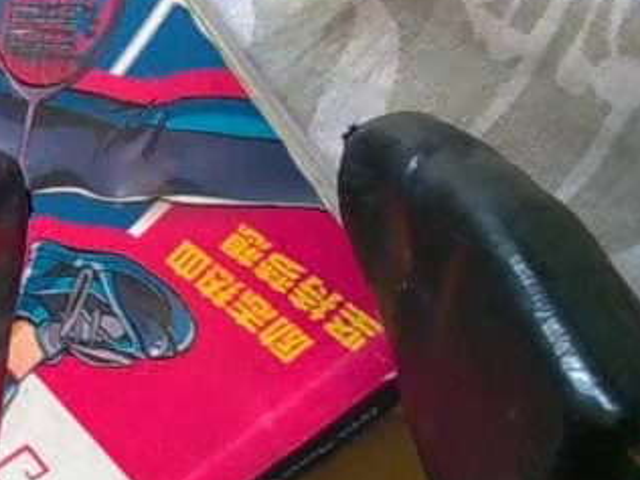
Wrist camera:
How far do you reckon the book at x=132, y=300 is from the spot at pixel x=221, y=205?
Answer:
~2.3 cm
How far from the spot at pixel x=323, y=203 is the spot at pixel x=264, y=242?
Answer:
approx 1.1 cm
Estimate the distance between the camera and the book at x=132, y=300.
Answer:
It's roughly 13.4 cm from the lens.
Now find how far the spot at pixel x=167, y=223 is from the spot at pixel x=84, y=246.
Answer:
About 1.8 cm, straight-line.
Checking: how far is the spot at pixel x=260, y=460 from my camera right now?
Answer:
11.8 cm from the camera.
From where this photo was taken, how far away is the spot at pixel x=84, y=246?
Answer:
I'd estimate 13.9 cm.
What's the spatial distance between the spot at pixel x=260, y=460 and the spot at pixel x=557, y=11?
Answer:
Estimated: 7.7 cm.
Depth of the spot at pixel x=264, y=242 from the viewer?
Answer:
The depth is 12.6 cm.
